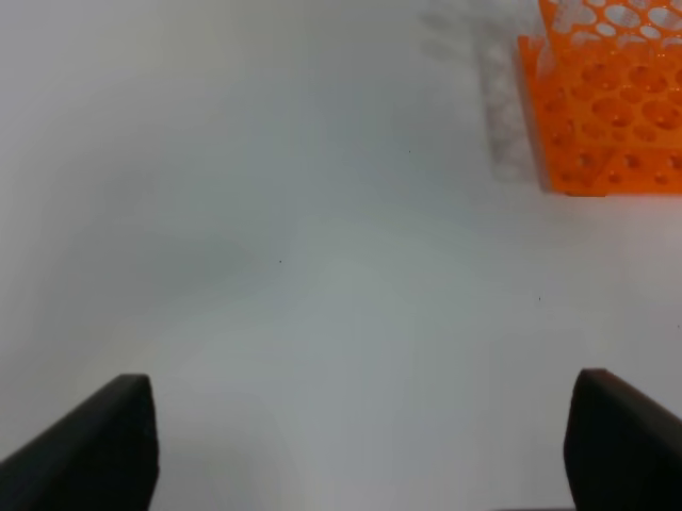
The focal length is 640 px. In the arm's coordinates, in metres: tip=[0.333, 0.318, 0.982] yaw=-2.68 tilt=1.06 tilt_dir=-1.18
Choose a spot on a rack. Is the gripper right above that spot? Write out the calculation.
Rack: at (607, 106)
Where the gripper would land: below the image
Gap right in the image: about 0.197 m
Gap up in the image: about 0.300 m
Image right, in the arm's axes = (cos(yaw), sin(yaw)) = (cos(-2.68), sin(-2.68)) = (-0.895, -0.445)
Image up, in the arm's axes = (-sin(yaw), cos(yaw)) = (0.445, -0.895)
Move = gap right * image right + gap up * image up = 0.197 * (-0.895, -0.445) + 0.300 * (0.445, -0.895) = (-0.043, -0.356) m
Goal = tip + move = (0.333, 0.318) + (-0.043, -0.356) = (0.290, -0.038) m
Distance to move = sqrt((-0.043)^2 + (-0.356)^2) = 0.359 m
Lined up (within 0.02 m)? 0.359 >= 0.02, so no
